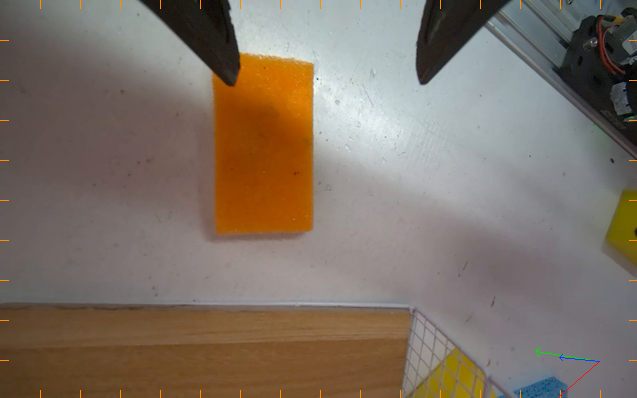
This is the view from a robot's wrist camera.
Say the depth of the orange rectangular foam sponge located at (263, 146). 158 mm
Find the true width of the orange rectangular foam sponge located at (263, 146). 67 mm
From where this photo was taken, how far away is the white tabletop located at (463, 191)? 225 mm
